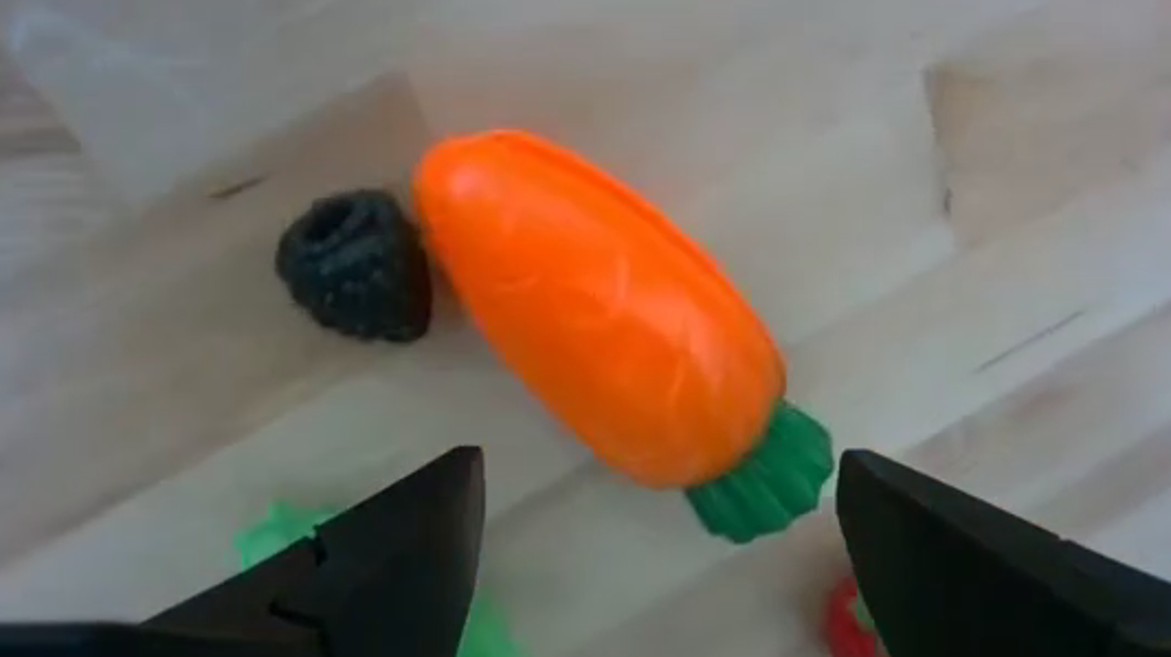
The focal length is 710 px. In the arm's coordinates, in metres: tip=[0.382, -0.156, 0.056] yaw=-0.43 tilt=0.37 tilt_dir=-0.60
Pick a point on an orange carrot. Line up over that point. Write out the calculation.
Orange carrot: at (598, 302)
Going straight down, the gripper lands at: (640, 448)
Gap right in the image: about -0.006 m
Gap up in the image: about 0.025 m
Image right, in the arm's axes = (cos(yaw), sin(yaw)) = (cos(-0.43), sin(-0.43)) = (0.909, -0.417)
Image up, in the arm's axes = (-sin(yaw), cos(yaw)) = (0.417, 0.909)
Move = gap right * image right + gap up * image up = -0.006 * (0.909, -0.417) + 0.025 * (0.417, 0.909) = (0.005, 0.025) m
Goal = tip + move = (0.382, -0.156) + (0.005, 0.025) = (0.387, -0.131) m
Distance to move = sqrt(0.005^2 + 0.025^2) = 0.025 m
Lined up to begin with (within 0.02 m)? 0.025 >= 0.02, so no
